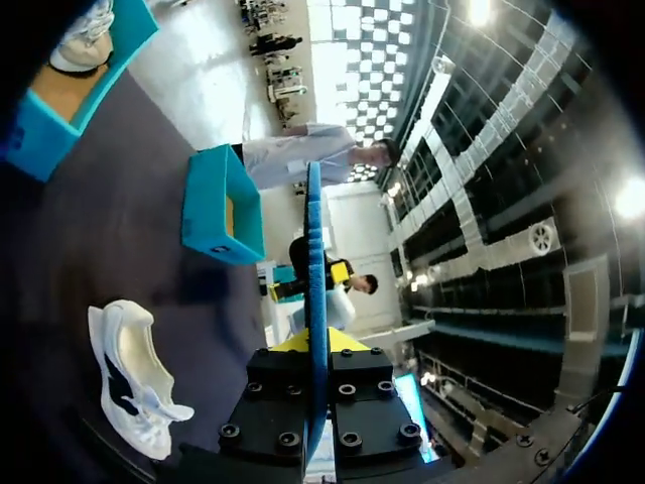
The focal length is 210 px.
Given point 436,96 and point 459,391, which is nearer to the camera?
point 436,96

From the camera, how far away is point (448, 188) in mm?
4242

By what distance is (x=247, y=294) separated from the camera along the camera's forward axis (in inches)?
35.90

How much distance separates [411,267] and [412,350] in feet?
10.03

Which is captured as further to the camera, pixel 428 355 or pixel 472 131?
pixel 428 355

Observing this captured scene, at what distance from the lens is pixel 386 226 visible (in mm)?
7555

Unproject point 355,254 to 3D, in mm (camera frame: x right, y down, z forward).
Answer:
(1206, 267, 7383)

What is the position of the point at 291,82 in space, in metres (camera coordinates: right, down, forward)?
(-0.891, -5.077, 5.093)

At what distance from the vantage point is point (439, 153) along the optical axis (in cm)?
419.5

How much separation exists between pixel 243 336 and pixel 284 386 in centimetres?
81.7

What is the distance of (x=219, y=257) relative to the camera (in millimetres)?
654

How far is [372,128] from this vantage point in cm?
642.7

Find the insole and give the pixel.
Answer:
(314,292)

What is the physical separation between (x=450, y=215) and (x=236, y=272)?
542.8cm

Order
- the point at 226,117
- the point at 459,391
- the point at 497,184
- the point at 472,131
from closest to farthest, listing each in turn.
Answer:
the point at 226,117 → the point at 497,184 → the point at 472,131 → the point at 459,391

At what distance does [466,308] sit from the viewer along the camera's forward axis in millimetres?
4429

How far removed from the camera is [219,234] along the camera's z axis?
474mm

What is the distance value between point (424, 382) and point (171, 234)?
813.8 centimetres
